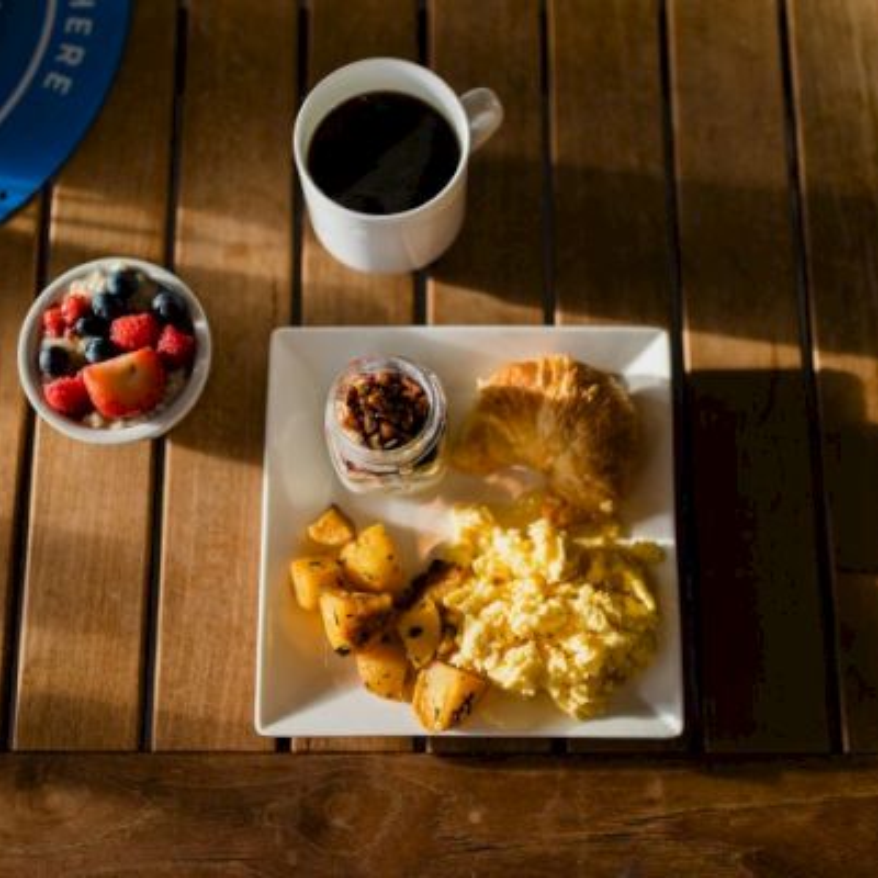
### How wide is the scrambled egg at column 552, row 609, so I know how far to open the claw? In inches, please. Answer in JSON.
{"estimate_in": 4.5}

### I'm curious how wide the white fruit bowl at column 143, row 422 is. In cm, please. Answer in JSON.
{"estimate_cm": 10.2}

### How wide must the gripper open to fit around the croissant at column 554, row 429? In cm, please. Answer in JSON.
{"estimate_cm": 8.6}

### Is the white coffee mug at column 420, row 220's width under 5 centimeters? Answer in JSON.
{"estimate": false}

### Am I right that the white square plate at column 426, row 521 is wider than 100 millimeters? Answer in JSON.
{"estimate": true}

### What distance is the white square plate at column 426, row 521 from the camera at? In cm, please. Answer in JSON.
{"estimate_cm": 99.7}

